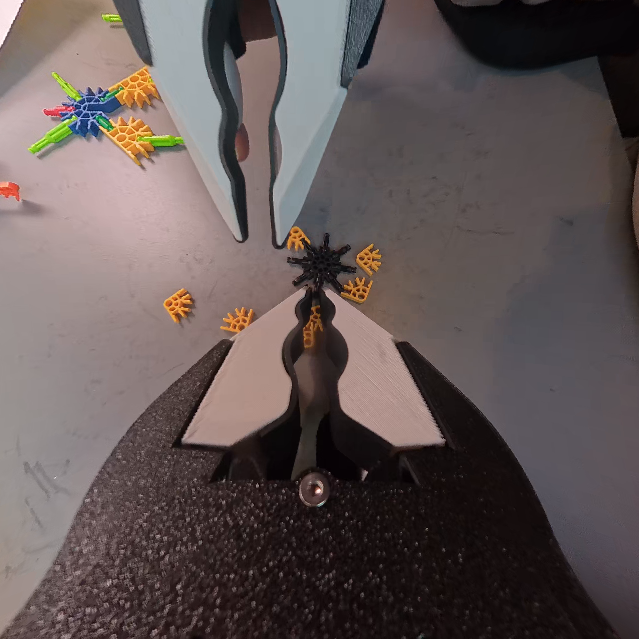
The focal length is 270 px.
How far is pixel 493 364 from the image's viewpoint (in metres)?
0.14

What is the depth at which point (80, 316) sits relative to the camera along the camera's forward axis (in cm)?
15.2

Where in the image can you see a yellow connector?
(313, 326)

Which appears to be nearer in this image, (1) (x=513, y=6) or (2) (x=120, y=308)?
(2) (x=120, y=308)

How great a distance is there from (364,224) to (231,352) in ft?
0.39

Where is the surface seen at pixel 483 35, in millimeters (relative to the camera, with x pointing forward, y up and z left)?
(193, 205, -118)

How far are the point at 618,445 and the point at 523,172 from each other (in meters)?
0.17

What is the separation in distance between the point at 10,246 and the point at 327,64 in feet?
0.68

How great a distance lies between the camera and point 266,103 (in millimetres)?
193

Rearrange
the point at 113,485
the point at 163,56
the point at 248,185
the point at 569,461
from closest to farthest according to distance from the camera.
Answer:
the point at 113,485 < the point at 163,56 < the point at 569,461 < the point at 248,185

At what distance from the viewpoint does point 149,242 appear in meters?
0.16

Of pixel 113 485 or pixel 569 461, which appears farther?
pixel 569 461

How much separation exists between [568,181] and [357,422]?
0.723 feet

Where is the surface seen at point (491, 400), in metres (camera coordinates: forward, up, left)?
(0.140, -0.043, -0.090)

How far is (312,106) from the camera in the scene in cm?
9.5

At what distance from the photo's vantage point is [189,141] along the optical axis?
0.10 meters

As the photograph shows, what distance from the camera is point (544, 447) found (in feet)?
0.44

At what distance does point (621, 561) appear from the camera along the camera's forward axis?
0.399ft
